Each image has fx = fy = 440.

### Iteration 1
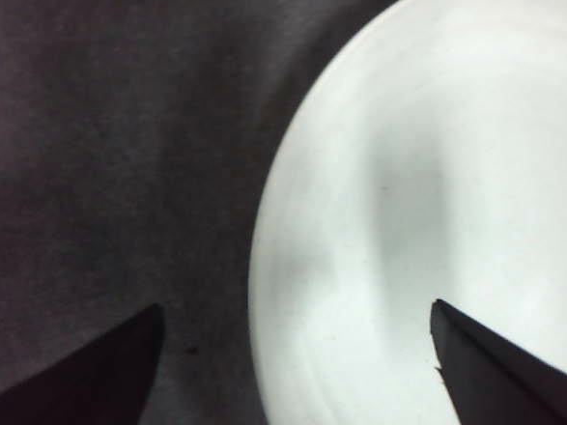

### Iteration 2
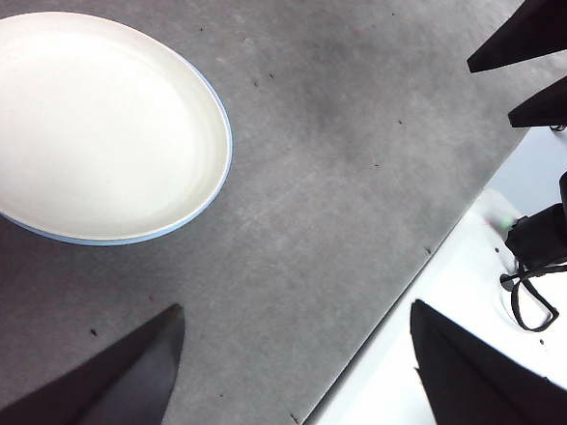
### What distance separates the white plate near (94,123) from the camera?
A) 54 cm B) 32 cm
B)

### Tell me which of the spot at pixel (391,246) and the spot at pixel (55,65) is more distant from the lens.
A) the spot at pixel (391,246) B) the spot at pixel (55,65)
A)

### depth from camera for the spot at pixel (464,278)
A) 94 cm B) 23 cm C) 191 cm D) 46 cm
D)

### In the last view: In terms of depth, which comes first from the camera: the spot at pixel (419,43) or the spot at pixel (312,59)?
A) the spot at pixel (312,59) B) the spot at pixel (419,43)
A)

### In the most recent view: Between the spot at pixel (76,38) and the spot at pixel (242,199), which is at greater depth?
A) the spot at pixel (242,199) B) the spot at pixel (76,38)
A)

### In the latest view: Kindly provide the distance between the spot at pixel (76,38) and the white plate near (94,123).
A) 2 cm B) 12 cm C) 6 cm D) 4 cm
C)

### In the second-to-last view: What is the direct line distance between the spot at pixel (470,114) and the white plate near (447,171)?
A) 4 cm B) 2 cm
B)

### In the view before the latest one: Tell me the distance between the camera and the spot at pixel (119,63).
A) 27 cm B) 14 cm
B)

